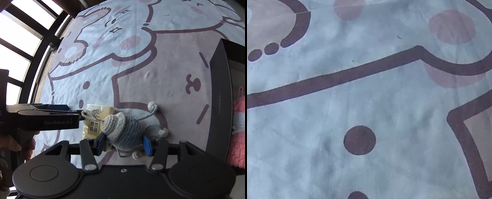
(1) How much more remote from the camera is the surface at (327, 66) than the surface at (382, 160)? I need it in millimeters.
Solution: Approximately 26 mm.
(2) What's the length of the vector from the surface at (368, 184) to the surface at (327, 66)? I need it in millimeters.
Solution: Approximately 90 mm.
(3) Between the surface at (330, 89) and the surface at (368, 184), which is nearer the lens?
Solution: The surface at (368, 184).
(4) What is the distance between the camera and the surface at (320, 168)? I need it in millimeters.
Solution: Approximately 164 mm.
